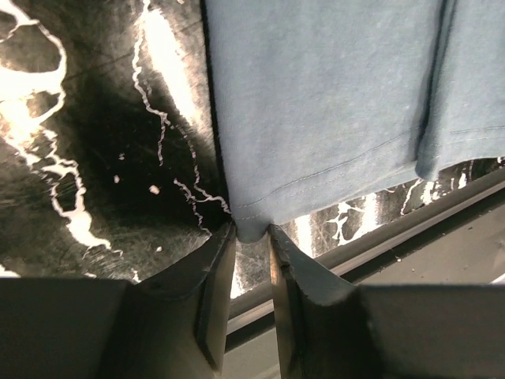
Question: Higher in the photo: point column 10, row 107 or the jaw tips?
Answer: In the photo, point column 10, row 107 appears higher than the jaw tips.

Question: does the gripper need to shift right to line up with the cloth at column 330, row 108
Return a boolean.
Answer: True

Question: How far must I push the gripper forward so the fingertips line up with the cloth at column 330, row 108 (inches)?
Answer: The cloth at column 330, row 108: 1.5 in.

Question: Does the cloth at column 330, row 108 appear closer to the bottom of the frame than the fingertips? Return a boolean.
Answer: False.

